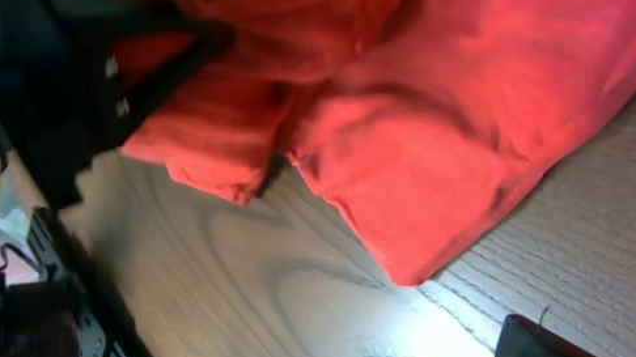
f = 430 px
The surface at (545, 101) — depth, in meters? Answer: From the viewpoint of this photo, the surface at (545, 101) is 0.189 meters away.
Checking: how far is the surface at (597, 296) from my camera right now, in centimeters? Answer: The surface at (597, 296) lies at roughly 18.5 centimeters from the camera.
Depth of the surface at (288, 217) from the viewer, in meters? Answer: The z-distance from the camera to the surface at (288, 217) is 0.298 meters.
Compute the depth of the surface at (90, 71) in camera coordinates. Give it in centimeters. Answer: In camera coordinates, the surface at (90, 71) has a depth of 13.9 centimeters.
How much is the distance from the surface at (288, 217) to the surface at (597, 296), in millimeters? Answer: Taking depth into account, the surface at (288, 217) and the surface at (597, 296) are 180 millimeters apart.
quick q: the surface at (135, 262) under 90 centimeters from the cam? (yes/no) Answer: Yes.
